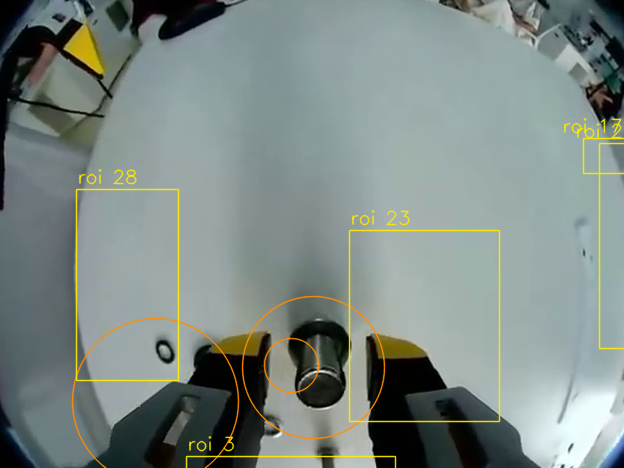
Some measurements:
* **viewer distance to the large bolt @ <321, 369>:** 74mm
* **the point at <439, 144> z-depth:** 161mm
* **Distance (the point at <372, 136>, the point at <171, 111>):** 186mm
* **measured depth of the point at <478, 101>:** 173mm
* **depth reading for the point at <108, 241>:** 151mm
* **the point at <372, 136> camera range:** 162mm
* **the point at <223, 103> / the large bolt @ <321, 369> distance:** 207mm
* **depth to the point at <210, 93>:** 176mm
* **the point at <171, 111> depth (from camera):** 175mm
